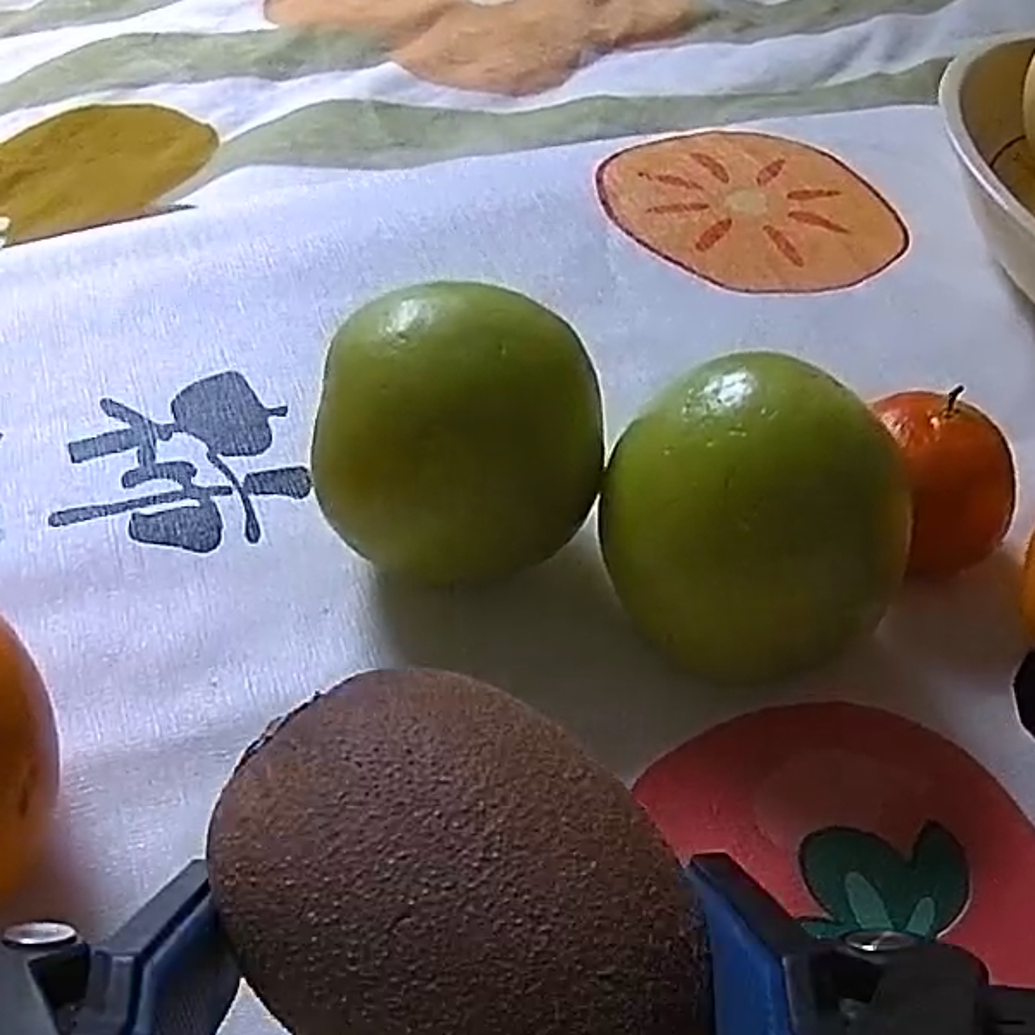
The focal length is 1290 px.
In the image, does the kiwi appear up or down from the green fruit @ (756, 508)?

down

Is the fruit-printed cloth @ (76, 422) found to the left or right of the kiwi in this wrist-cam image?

left

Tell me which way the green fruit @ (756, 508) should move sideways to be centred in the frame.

left

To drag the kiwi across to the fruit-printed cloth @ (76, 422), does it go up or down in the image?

up

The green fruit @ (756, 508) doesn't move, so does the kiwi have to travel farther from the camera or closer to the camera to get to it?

farther

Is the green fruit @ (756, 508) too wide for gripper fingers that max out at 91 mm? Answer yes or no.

no

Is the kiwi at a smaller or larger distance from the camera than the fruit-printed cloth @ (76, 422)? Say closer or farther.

closer

